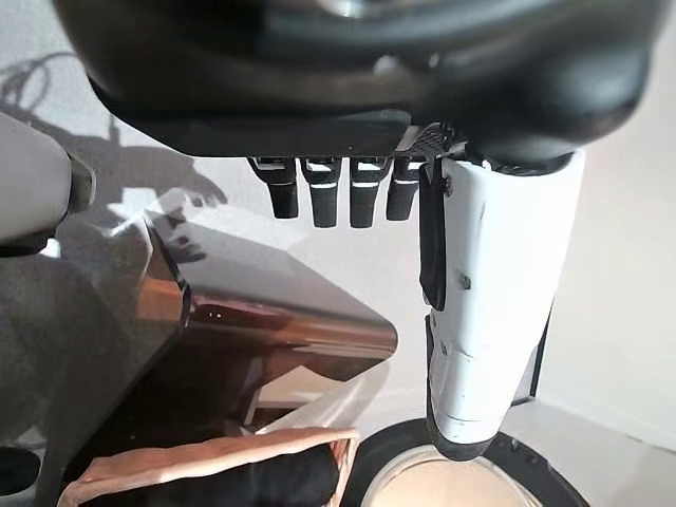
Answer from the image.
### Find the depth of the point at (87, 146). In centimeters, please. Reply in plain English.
The camera is separated from the point at (87, 146) by 51.0 centimeters.

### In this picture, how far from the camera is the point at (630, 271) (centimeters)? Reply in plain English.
The depth of the point at (630, 271) is 115.1 centimeters.

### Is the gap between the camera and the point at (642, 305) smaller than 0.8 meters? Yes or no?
No

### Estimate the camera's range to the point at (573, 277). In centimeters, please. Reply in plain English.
The point at (573, 277) has a depth from the camera of 131.3 centimeters.

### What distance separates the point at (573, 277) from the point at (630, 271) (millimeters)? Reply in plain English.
The distance of the point at (573, 277) from the point at (630, 271) is about 186 millimeters.

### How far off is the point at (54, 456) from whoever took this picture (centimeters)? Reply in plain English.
The distance between the lens and the point at (54, 456) is 52.7 centimeters.

